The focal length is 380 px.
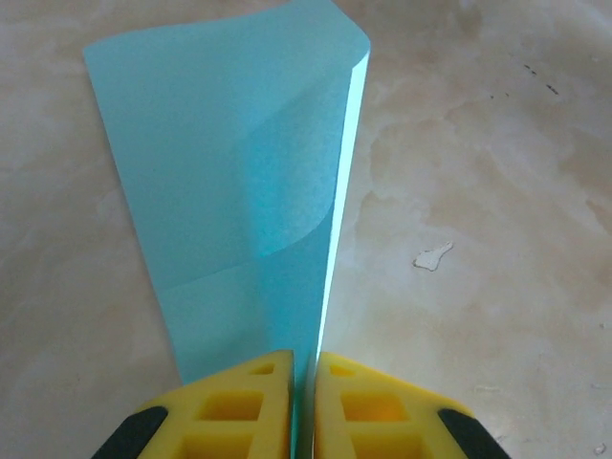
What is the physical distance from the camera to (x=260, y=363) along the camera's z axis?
0.082m

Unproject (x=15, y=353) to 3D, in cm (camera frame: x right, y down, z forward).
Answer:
(-7.5, 3.2, 9.8)

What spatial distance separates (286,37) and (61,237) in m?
0.120

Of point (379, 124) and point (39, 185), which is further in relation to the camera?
point (379, 124)

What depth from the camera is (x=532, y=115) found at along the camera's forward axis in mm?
163

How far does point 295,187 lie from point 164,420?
3.39 inches

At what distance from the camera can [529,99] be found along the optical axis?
16.7 cm

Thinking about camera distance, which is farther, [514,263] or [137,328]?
[514,263]

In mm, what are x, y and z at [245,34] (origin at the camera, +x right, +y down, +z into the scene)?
(-23, -84, 159)

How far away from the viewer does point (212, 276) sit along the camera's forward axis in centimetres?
11.3

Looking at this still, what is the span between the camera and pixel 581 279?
0.129 metres

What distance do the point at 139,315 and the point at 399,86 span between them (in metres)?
0.134

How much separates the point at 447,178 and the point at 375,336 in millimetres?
68

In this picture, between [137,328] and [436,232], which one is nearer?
[137,328]

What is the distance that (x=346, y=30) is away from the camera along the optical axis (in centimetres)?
17.1

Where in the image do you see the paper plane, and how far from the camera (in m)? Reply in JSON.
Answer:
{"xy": [239, 190], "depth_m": 0.126}

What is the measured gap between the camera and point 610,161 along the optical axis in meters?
0.156

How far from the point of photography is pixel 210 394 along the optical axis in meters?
0.070
